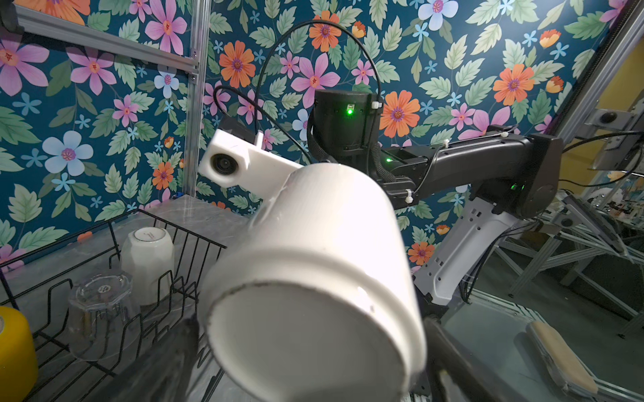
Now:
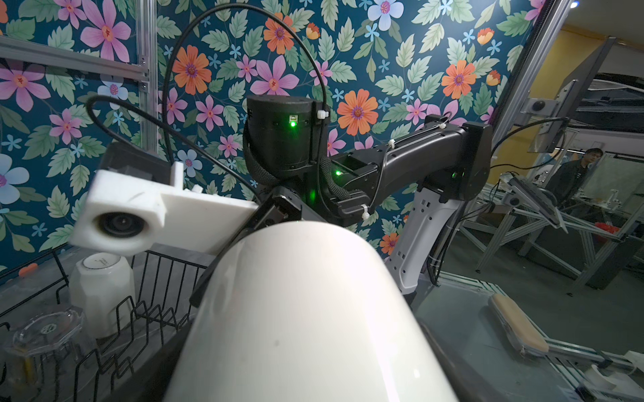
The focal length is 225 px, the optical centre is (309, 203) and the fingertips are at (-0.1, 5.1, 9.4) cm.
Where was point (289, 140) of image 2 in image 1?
[345, 125]
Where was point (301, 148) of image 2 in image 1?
[355, 133]
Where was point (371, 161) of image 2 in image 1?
[422, 155]
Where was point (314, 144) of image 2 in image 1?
[366, 130]
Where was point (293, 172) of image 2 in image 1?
[346, 153]
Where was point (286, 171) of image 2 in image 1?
[340, 151]
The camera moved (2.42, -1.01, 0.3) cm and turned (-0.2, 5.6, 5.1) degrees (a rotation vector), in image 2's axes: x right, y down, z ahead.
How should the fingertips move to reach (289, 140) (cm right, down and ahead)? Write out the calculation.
In image 1: (345, 125)
Lens distortion: small
Without the rotation = (345, 125) rotated by (0.2, -5.6, -5.1) degrees = (316, 123)
Parallax in x = 316 - 289 = 27 px
Pixels from centre = 316 - 309 = 7 px
Depth = (focal length × move right - pixels from centre × move ahead) / parallax = (225 × 2.42 - 7 × 0.3) / 27 = (544.5 - 2.1) / 27 = 542.4 / 27 = 20.1 cm
Right of the camera ≈ -1.8 cm
Down from the camera ≈ -5.3 cm
Offset = (right, down, depth) - fingertips = (-1.8, -5.3, 20.1) - (-0.1, 5.1, 9.4) = (-1.7, -10.4, 10.7) cm
Between the fingers? no
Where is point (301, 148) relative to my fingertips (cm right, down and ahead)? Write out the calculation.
In image 1: (355, 133)
Lens distortion: small
Without the rotation = (355, 133) rotated by (0.2, -5.6, -5.1) degrees = (326, 130)
Parallax in x = 326 - 301 = 25 px
Pixels from centre = 326 - 309 = 17 px
Depth = (focal length × move right - pixels from centre × move ahead) / parallax = (225 × 2.42 - 17 × 0.3) / 25 = (544.5 - 5.1) / 25 = 539.4 / 25 = 21.6 cm
Right of the camera ≈ -0.8 cm
Down from the camera ≈ -4.9 cm
Offset = (right, down, depth) - fingertips = (-0.8, -4.9, 21.6) - (-0.1, 5.1, 9.4) = (-0.7, -10.0, 12.2) cm
Between the fingers? no
